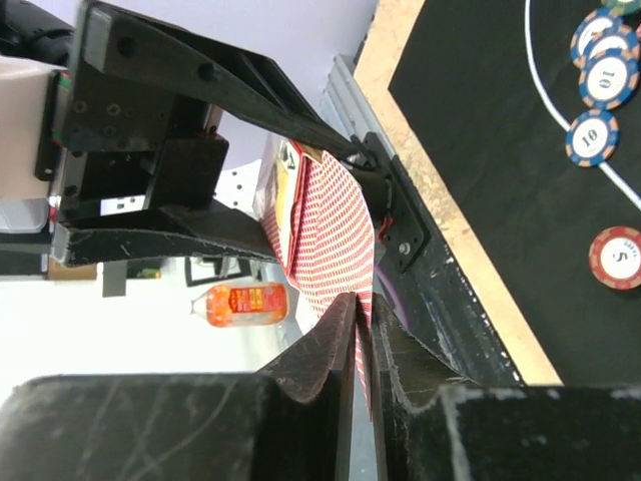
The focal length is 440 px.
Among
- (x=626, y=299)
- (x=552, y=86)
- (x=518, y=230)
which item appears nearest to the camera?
(x=626, y=299)

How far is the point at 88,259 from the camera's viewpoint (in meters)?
0.21

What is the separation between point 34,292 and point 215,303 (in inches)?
72.40

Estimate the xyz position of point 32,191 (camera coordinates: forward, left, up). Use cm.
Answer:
(20.4, 12.6, 2.1)

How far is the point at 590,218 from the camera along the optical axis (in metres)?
0.29

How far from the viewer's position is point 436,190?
1.526 feet

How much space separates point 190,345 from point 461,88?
2178 millimetres

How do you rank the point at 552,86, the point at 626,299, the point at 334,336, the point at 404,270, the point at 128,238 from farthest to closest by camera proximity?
the point at 404,270
the point at 552,86
the point at 626,299
the point at 128,238
the point at 334,336

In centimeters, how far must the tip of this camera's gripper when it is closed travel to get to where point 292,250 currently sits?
7.6

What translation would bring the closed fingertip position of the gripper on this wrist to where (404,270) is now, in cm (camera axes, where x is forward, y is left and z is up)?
(36.1, -8.6, -0.7)

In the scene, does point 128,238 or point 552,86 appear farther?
point 552,86

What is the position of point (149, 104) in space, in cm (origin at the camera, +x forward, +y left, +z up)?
(21.1, 7.9, 6.3)

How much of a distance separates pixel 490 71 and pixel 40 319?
2.39 m

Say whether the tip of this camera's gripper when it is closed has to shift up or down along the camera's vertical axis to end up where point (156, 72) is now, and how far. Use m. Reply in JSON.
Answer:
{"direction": "up", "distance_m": 0.096}

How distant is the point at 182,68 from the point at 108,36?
29 millimetres

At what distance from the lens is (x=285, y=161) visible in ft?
0.72

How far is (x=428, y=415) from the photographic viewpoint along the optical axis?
0.04 m

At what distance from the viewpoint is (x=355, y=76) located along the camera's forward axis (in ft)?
2.16

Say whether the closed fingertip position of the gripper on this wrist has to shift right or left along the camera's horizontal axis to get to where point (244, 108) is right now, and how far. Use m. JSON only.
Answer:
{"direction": "left", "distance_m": 0.047}

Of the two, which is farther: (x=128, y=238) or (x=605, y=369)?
(x=605, y=369)

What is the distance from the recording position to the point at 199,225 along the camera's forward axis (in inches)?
9.54

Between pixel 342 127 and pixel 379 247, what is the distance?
0.23 meters

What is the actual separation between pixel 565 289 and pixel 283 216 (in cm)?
22.6

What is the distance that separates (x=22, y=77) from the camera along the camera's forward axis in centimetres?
18.0

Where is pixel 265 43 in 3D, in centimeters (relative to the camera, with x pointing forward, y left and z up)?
(67.1, 8.1, 29.8)

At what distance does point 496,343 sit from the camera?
37.2cm

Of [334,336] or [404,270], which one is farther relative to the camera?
[404,270]
